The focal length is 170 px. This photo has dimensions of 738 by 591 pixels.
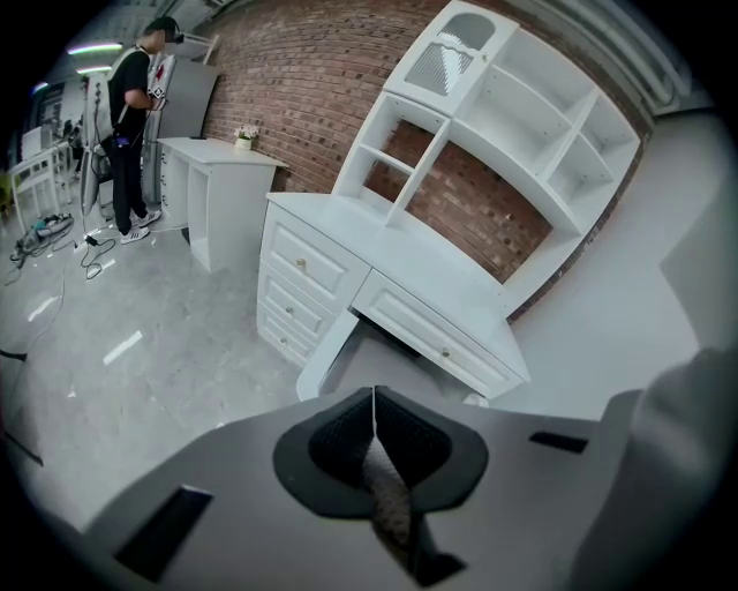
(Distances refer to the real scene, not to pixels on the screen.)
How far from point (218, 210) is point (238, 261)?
449mm

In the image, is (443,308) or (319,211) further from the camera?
(319,211)

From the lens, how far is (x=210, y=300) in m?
0.807

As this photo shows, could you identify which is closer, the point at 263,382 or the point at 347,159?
the point at 347,159

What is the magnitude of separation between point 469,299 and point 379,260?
1.196 feet

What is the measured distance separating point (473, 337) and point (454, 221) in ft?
2.247

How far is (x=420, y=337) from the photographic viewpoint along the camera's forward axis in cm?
47.4

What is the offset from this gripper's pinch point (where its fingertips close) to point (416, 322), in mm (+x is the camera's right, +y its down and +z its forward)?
(113, 12, 344)

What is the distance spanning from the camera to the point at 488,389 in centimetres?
47.7

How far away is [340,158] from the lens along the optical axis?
858 millimetres

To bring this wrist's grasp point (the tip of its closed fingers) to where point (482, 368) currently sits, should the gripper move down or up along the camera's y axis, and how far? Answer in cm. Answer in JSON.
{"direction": "down", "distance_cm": 15.7}

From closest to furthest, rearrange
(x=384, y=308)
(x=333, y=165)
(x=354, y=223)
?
(x=384, y=308) < (x=354, y=223) < (x=333, y=165)

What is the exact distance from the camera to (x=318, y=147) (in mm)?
852

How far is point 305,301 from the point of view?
573mm

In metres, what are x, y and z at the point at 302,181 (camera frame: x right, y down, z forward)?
(-0.459, -0.779, 0.994)

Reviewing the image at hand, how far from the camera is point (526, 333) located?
80.7 cm

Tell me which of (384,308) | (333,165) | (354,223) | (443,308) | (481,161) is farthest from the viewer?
(333,165)

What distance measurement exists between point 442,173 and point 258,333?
4.202 feet

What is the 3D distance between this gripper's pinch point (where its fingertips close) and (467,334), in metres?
0.398

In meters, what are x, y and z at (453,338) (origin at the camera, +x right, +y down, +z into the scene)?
(0.221, 0.109, 0.436)

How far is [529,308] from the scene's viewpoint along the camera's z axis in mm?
870

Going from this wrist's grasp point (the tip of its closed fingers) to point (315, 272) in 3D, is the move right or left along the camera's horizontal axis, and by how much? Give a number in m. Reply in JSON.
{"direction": "left", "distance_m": 0.173}

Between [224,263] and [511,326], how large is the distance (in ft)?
6.495

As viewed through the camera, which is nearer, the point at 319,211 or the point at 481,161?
the point at 319,211

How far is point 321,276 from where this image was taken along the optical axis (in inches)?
19.53

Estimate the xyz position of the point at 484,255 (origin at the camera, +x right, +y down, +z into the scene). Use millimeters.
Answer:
(632, -237, 858)

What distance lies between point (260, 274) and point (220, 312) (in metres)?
0.507
